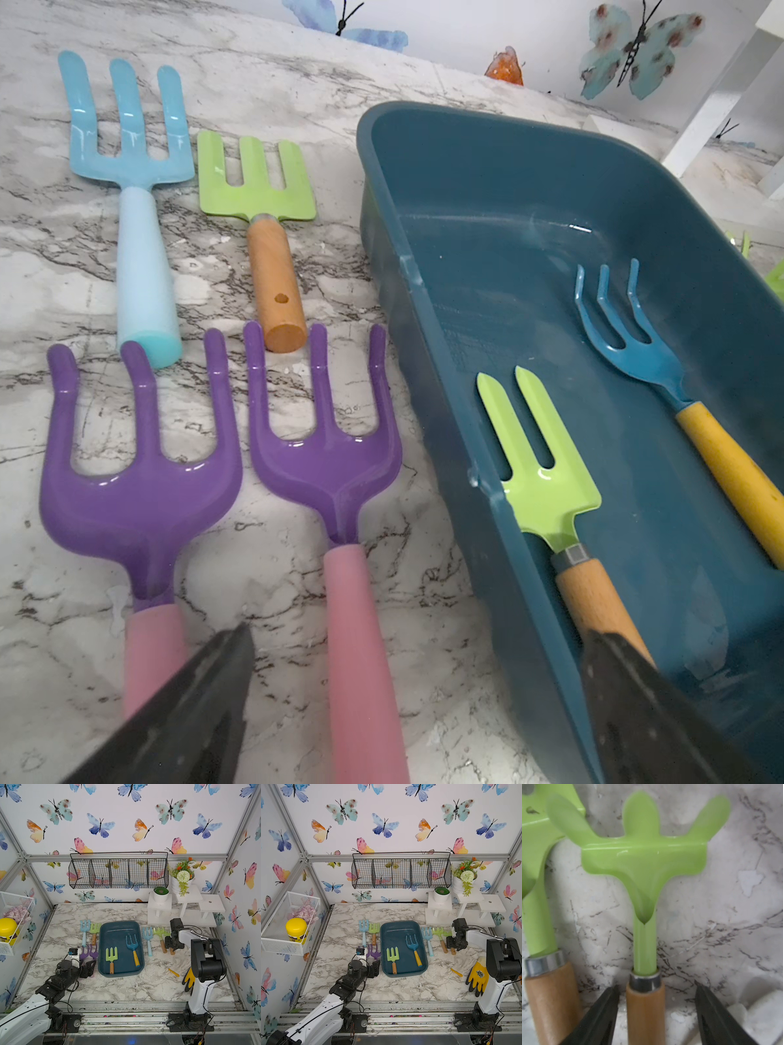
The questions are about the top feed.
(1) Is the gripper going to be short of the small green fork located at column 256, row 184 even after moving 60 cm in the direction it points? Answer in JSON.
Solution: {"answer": false}
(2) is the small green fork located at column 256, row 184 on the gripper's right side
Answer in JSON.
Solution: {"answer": false}
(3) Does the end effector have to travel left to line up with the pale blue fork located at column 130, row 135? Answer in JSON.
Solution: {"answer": true}
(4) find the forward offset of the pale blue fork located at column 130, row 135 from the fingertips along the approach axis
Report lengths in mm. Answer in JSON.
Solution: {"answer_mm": 253}
